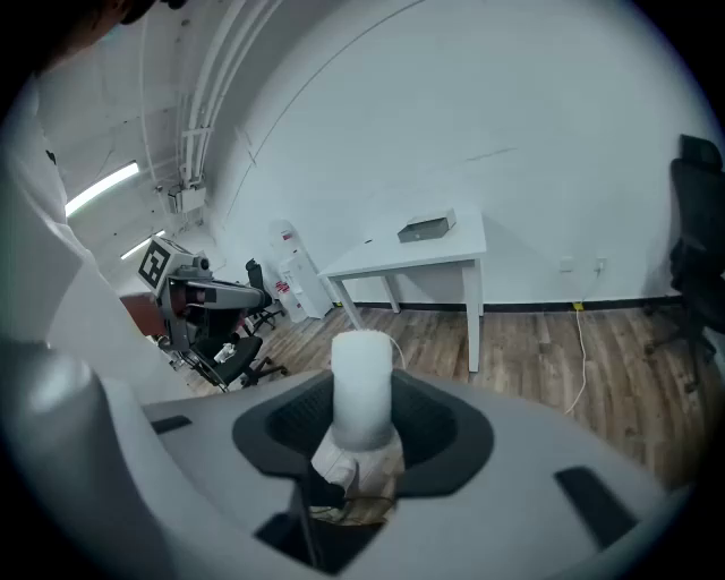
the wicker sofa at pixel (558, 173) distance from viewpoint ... no wicker sofa in this image
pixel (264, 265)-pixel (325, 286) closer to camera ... pixel (325, 286)
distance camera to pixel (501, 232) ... 830 millimeters
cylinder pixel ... (364, 378)
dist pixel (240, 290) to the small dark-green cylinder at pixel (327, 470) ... no small dark-green cylinder visible
